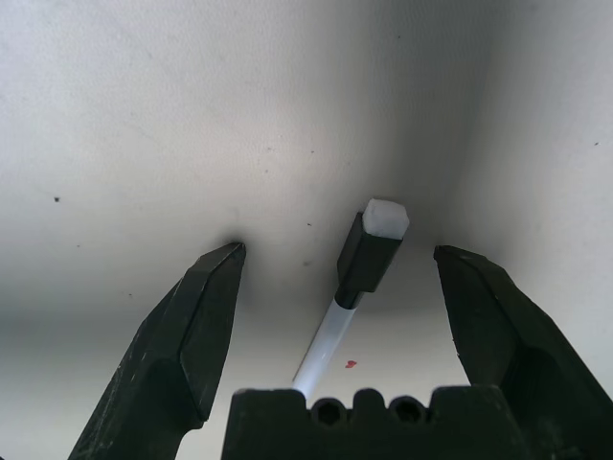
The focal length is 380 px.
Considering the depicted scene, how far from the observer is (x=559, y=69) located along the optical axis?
9.4 cm

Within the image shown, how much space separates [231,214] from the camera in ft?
0.386

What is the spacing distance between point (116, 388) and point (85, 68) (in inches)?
3.01

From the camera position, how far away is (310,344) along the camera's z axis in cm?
15.3

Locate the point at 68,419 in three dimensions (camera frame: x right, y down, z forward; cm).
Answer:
(-11.8, 9.6, 18.5)

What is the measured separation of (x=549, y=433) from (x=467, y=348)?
0.102 feet

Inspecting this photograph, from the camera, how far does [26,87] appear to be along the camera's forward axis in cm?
9.6

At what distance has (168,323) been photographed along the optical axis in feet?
0.266

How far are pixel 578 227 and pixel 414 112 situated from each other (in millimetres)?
70

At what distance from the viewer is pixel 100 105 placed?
0.322 ft

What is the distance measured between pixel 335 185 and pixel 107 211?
71 mm

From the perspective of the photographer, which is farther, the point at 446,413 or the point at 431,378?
the point at 431,378

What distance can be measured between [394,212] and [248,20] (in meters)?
0.063

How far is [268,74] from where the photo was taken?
9.4 cm

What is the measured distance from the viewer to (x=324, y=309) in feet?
0.468

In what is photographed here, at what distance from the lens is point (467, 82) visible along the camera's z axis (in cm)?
9.6

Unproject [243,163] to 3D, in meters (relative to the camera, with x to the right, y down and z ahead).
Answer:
(-0.018, -0.018, 0.108)

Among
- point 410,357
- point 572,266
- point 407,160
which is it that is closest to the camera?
point 407,160

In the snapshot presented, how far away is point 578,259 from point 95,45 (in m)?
0.159

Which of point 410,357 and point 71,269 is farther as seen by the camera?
point 410,357

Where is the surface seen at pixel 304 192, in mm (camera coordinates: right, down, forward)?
(0, -10, 113)

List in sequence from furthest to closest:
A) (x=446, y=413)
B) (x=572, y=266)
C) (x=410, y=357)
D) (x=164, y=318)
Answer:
(x=410, y=357)
(x=572, y=266)
(x=164, y=318)
(x=446, y=413)

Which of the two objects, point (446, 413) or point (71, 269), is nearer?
point (446, 413)
